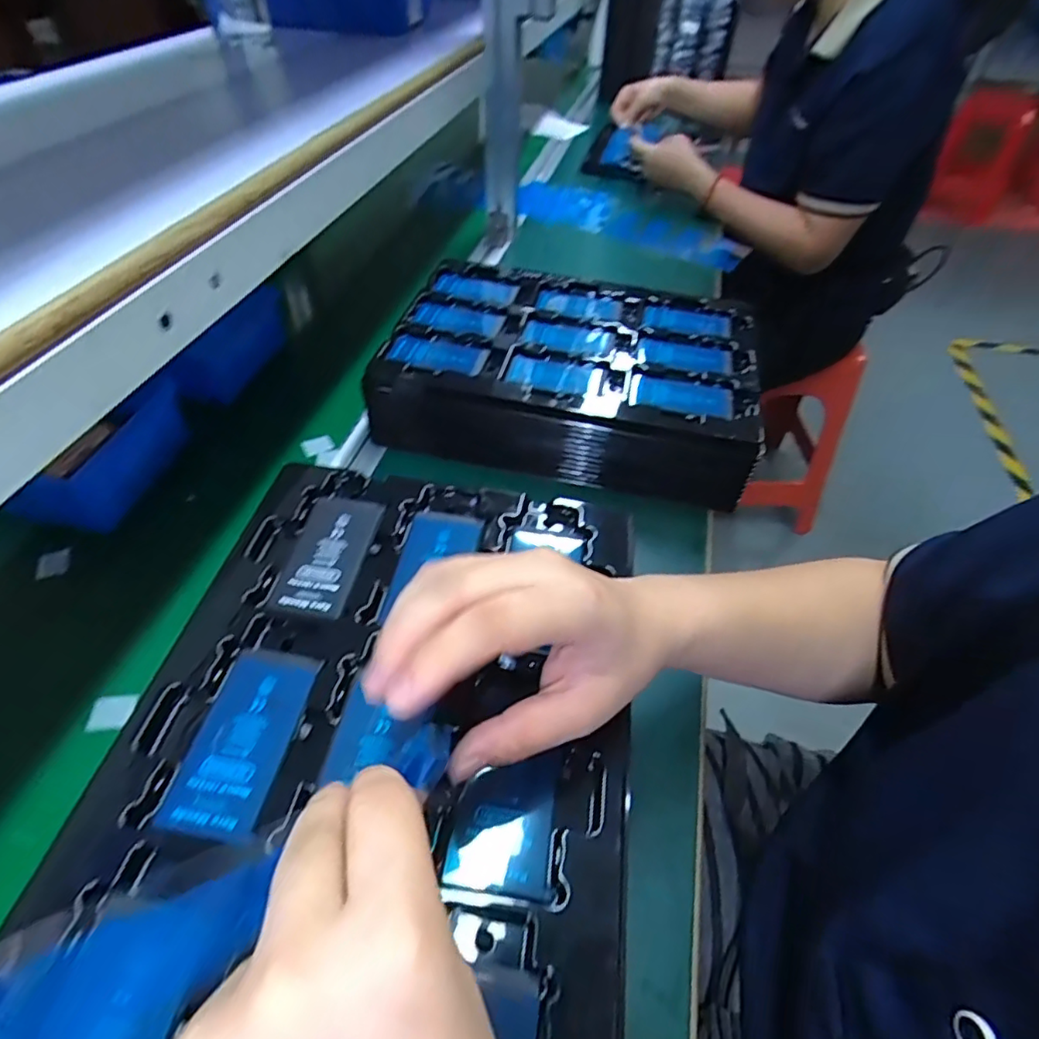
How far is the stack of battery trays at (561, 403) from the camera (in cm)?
56.0
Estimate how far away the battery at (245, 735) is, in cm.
27.0
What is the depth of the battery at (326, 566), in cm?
33.9
